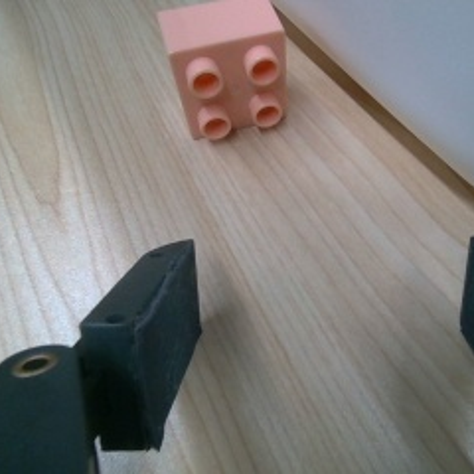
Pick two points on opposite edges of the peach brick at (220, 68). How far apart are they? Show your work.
True size: about 3.1 cm
Edge pixels: (175, 78), (285, 54)
Size in pixels = sqrt((285 - 175)^2 + (78 - 54)^2) = 113 px
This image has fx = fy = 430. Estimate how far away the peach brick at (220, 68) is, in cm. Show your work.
Depth = focal length * true size / size in pixels = 430 * 3.1 / 113 = 11.8 cm
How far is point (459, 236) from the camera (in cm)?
11.9
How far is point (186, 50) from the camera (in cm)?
11.0
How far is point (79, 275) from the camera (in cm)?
11.3
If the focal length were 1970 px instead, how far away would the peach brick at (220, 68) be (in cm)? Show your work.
Depth = focal length * true size / size in pixels = 1970 * 3.1 / 113 = 54.0 cm
